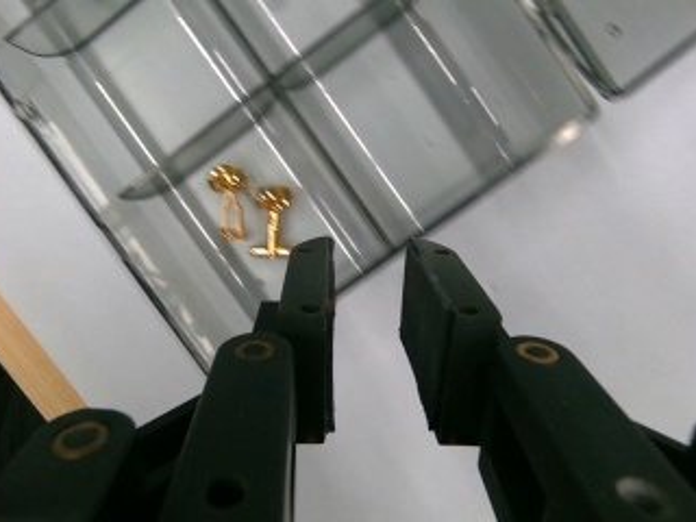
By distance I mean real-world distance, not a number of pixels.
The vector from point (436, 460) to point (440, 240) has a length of 8.2 cm.
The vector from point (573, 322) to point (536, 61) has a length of 9.2 cm.
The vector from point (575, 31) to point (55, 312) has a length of 20.9 cm.
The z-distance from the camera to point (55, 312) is 17.2 cm.
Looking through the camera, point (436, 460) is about 17.8 cm away.
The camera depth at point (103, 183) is 16.5 cm.
